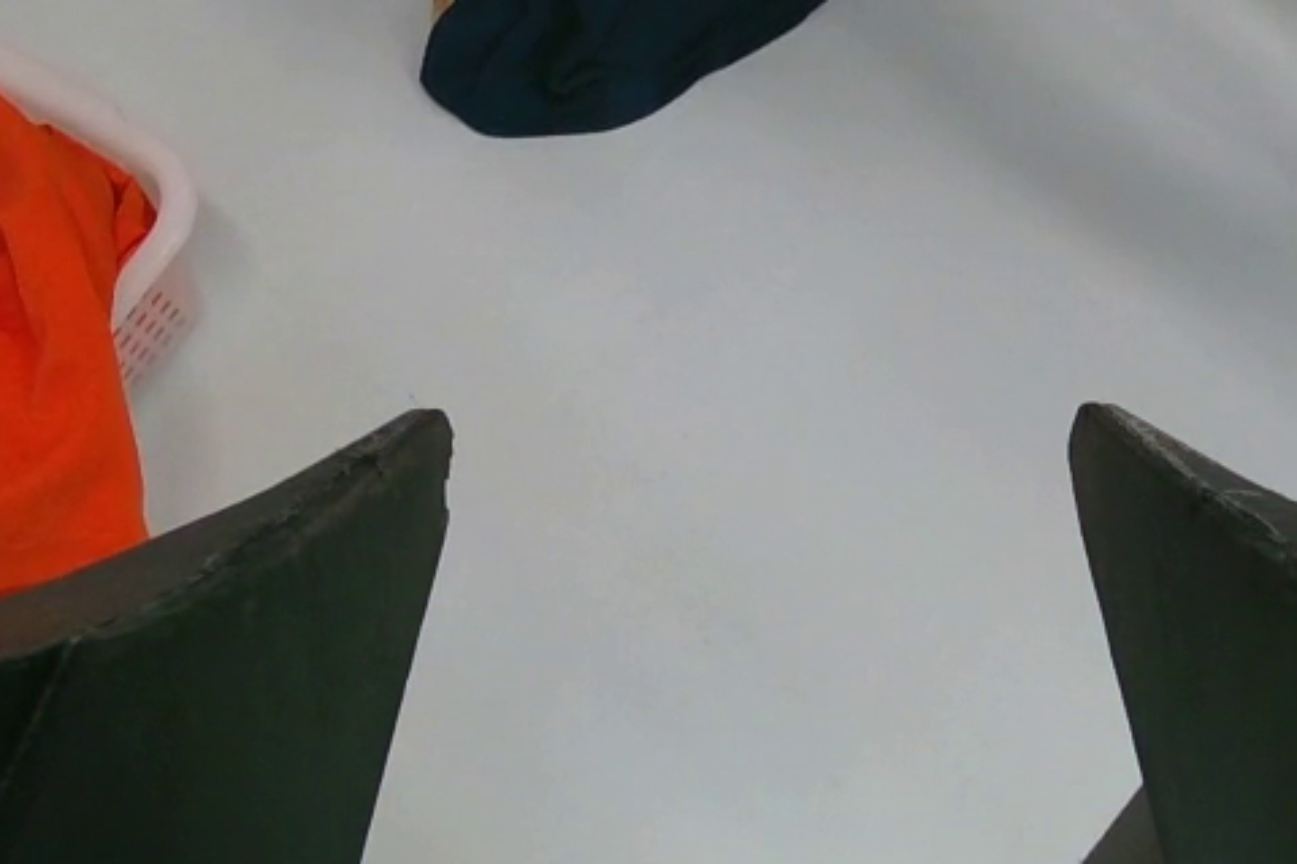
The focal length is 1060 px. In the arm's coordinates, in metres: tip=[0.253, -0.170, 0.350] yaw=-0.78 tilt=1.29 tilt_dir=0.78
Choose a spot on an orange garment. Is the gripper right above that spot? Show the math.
Orange garment: at (20, 488)
Where the gripper would land: (750, 656)
Error right in the picture ≈ -0.237 m
Error up in the picture ≈ 0.038 m
Picture right, in the arm's axes = (cos(yaw), sin(yaw)) = (cos(-0.78), sin(-0.78)) = (0.711, -0.703)
Picture up, in the arm's axes = (-sin(yaw), cos(yaw)) = (0.703, 0.711)
Move = error right × picture right + error up × picture up = -0.237 × (0.711, -0.703) + 0.038 × (0.703, 0.711) = (-0.142, 0.194) m
Goal = tip + move = (0.253, -0.170) + (-0.142, 0.194) = (0.111, 0.024) m
Distance to move = √((-0.142)² + 0.194²) = 0.240 m
Lined up (within 0.02 m)? 0.240 ≥ 0.02, so no
